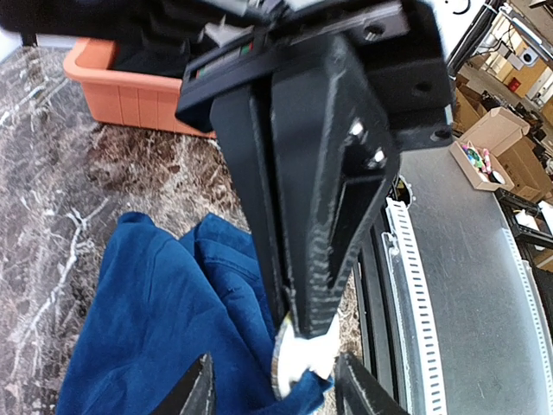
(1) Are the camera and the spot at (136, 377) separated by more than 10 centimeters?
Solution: yes
